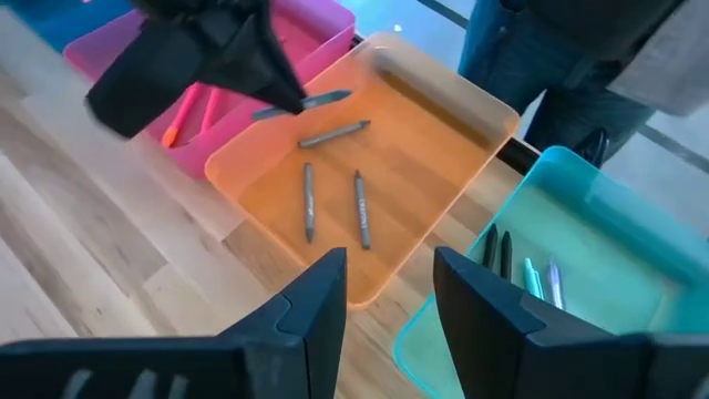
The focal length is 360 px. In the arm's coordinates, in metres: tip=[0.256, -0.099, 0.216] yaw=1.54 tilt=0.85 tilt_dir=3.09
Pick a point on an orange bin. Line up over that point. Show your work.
Orange bin: pixel (437, 133)
Going straight down, the gripper lands at: (364, 346)
Gap right in the picture ~ 0.085 m
Gap up in the picture ~ 0.235 m
Picture right, in the arm's axes = (cos(yaw), sin(yaw)) = (cos(1.54), sin(1.54)) = (0.031, 1.000)
Picture up, in the arm's axes = (-sin(yaw), cos(yaw)) = (-1.000, 0.031)
Move = gap right * picture right + gap up * picture up = 0.085 * (0.031, 1.000) + 0.235 * (-1.000, 0.031) = (-0.232, 0.092) m
Goal = tip + move = (0.256, -0.099) + (-0.232, 0.092) = (0.024, -0.007) m
Length of the move = sqrt((-0.232)**2 + 0.092**2) = 0.250 m
Already lined up (within 0.02 m)? 0.250 >= 0.02, so no
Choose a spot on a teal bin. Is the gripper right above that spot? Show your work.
Teal bin: pixel (632, 256)
Going straight down, the gripper lands at: (364, 346)
Gap right in the picture ~ 0.277 m
Gap up in the picture ~ 0.090 m
Picture right, in the arm's axes = (cos(yaw), sin(yaw)) = (cos(1.54), sin(1.54)) = (0.031, 1.000)
Picture up, in the arm's axes = (-sin(yaw), cos(yaw)) = (-1.000, 0.031)
Move = gap right * picture right + gap up * picture up = 0.277 * (0.031, 1.000) + 0.090 * (-1.000, 0.031) = (-0.081, 0.280) m
Goal = tip + move = (0.256, -0.099) + (-0.081, 0.280) = (0.175, 0.181) m
Length of the move = sqrt((-0.081)**2 + 0.280**2) = 0.291 m
Lined up (within 0.02 m)? 0.291 >= 0.02, so no
